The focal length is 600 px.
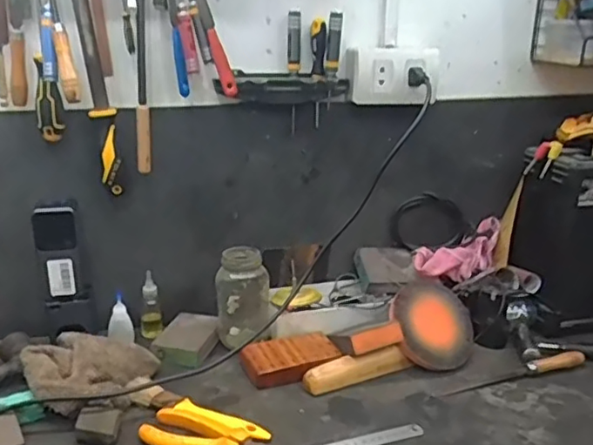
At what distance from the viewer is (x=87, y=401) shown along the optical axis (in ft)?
2.216

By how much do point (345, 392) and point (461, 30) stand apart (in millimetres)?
545

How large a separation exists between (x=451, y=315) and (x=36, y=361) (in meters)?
0.538

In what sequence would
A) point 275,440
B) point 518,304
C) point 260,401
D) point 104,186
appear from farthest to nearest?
point 518,304
point 104,186
point 260,401
point 275,440

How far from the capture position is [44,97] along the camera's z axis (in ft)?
2.425

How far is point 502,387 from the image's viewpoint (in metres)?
0.763

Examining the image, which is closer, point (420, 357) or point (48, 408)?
point (48, 408)

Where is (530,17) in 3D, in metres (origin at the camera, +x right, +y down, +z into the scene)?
(0.362, -0.316, 0.931)

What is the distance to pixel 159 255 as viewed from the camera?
0.853 meters

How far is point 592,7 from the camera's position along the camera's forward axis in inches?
29.19

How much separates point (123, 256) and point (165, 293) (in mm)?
82

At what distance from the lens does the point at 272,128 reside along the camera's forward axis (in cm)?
84.4

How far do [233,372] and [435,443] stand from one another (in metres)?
0.267

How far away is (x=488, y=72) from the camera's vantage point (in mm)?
909

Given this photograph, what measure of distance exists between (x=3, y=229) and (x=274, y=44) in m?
0.445

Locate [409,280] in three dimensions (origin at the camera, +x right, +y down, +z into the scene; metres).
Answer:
(0.167, 0.086, 0.888)

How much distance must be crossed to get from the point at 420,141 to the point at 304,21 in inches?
10.61

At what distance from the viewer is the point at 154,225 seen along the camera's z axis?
2.749 feet

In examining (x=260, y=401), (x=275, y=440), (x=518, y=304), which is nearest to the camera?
(x=275, y=440)

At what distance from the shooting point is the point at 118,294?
2.717 feet

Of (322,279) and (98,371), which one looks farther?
(322,279)

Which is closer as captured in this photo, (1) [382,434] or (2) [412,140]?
(1) [382,434]

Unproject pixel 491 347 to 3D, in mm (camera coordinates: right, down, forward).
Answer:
(276, 176, 854)
